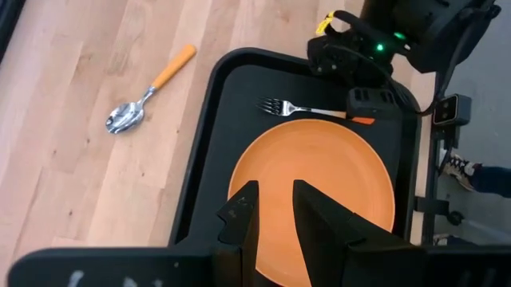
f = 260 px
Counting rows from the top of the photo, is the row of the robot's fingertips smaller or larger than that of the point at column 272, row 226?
smaller
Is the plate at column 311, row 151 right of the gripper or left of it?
right
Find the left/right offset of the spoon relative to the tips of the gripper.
left 21.2 cm
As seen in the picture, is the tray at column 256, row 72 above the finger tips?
yes
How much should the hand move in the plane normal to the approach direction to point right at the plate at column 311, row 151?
right 7.6 cm and down 9.4 cm
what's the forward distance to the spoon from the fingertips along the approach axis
~28.9 cm
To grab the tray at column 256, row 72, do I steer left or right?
left
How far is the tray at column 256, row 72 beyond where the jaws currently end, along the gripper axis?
~35.6 cm
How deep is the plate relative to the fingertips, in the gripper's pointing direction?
~29.1 cm
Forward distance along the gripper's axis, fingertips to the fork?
~32.8 cm
